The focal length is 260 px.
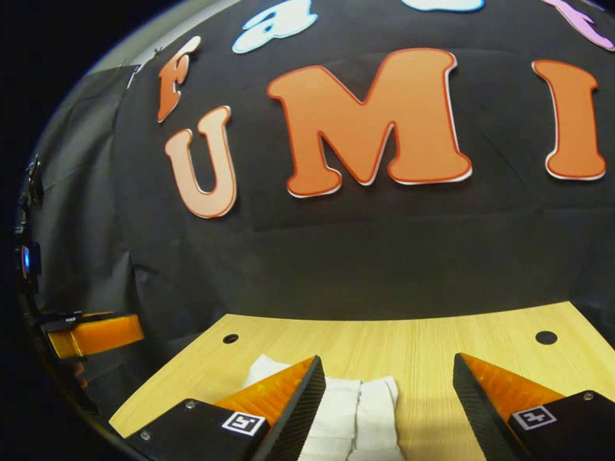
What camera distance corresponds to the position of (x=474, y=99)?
0.316 m

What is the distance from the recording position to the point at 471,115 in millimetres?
331

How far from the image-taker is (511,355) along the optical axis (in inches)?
12.15

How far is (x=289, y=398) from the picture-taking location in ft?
0.306

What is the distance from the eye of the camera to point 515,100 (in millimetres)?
277

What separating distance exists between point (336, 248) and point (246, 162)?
306mm

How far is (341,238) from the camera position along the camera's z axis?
0.542m

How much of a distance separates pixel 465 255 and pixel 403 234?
145mm

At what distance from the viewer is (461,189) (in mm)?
393

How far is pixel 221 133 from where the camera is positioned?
21.62 inches

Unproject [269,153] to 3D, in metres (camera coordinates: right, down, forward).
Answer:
(-0.090, -0.187, 0.521)

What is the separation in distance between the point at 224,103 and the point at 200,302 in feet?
2.341

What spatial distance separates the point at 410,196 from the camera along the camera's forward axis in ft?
1.443

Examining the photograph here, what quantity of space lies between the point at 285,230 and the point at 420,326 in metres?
0.423

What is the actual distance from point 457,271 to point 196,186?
0.704 m

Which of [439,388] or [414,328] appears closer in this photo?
[439,388]

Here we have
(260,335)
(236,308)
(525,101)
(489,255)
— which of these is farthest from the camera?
(236,308)

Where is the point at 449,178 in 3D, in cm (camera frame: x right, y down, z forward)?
(24.7, -11.4, 39.3)

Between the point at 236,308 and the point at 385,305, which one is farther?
the point at 236,308

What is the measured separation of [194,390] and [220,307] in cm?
40.3

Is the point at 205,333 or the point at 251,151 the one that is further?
the point at 205,333

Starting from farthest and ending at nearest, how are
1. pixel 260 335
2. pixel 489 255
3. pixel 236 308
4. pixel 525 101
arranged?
pixel 236 308
pixel 260 335
pixel 489 255
pixel 525 101

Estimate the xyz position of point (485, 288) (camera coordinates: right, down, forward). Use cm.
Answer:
(39.9, 14.9, 45.1)
